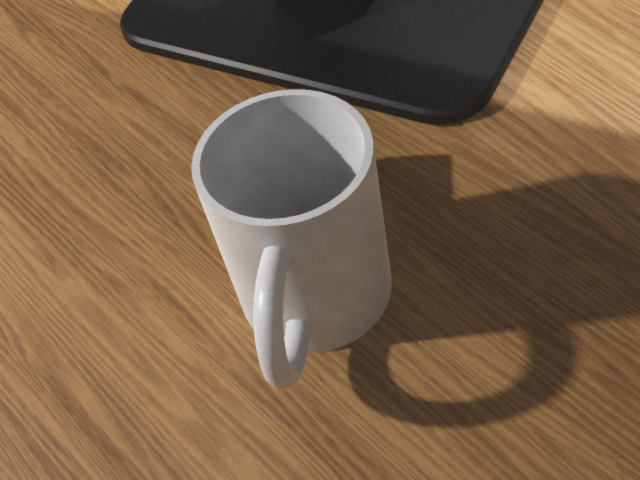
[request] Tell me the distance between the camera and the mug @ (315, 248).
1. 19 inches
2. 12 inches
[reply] 2
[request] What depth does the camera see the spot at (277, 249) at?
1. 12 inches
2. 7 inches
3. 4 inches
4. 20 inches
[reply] 1
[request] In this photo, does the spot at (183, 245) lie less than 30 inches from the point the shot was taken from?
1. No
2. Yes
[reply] 2
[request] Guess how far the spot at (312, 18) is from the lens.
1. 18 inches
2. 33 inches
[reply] 1
